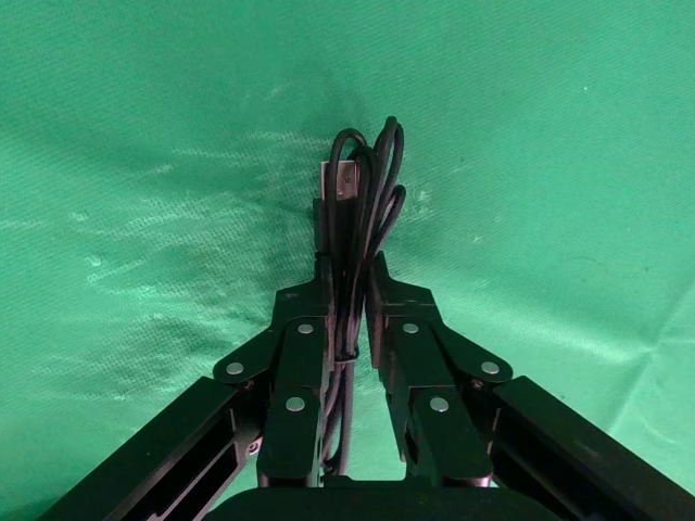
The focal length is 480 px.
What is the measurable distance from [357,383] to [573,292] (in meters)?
0.099

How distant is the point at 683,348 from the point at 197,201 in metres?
0.233

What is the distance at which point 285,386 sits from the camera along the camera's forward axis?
0.091 meters

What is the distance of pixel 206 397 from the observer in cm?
9.0

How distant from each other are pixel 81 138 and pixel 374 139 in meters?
0.090

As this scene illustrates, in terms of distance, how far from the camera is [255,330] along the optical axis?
168 millimetres

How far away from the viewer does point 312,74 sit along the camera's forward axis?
14.7 cm

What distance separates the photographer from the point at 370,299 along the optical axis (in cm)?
13.7

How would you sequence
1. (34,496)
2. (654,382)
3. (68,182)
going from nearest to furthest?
(68,182), (34,496), (654,382)

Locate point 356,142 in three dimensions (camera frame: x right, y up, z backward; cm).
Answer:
(0.3, 3.8, -15.4)

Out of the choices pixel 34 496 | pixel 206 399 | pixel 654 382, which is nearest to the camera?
pixel 206 399

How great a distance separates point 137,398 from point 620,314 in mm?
204

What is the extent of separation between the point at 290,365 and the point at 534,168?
0.128 m

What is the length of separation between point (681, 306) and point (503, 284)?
0.097 m

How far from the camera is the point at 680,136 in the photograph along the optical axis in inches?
7.63

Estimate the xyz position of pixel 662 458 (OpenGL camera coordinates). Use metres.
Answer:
(0.167, -0.105, -0.257)

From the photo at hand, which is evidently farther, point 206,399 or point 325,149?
point 325,149

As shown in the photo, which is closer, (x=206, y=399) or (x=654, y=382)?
(x=206, y=399)

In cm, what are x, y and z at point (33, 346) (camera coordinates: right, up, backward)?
(-10.3, -2.8, -14.8)

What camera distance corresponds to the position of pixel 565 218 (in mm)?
191

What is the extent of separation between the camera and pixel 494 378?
0.099 metres

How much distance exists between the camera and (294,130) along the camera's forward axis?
0.495ft
